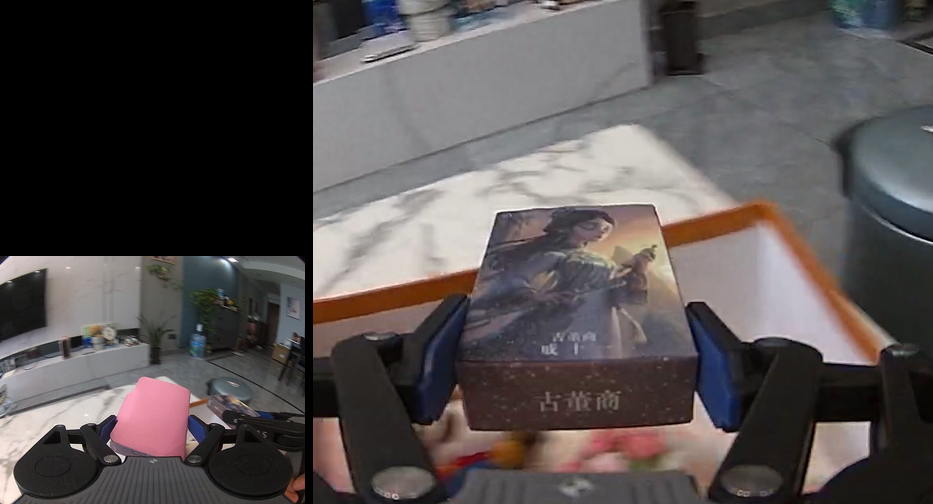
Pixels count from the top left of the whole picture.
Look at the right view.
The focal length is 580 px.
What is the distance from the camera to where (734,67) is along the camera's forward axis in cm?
180.1

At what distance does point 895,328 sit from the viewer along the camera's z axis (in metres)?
0.601

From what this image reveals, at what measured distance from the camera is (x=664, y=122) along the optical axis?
5.050 ft

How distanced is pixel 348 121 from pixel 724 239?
1353 mm

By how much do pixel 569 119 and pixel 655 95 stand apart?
26.9 centimetres

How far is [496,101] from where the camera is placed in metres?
1.553

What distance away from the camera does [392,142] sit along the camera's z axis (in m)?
1.483

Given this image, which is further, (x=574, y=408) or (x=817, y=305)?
(x=817, y=305)

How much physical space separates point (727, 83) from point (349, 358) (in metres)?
1.734

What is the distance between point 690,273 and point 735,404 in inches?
9.44

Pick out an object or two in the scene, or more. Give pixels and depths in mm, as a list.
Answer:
- picture box (575, 318): 123 mm
- orange-rimmed container (780, 271): 319 mm

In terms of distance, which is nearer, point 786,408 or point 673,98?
point 786,408

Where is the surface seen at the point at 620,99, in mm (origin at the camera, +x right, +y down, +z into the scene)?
(-7, -442, 1695)

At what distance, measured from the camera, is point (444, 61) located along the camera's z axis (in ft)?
4.695

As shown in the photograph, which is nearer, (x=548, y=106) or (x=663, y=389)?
(x=663, y=389)

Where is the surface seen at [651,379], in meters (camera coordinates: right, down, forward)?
(0.006, 0.025, 0.116)

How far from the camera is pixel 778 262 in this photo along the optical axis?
31.9cm

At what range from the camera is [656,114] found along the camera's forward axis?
5.226ft
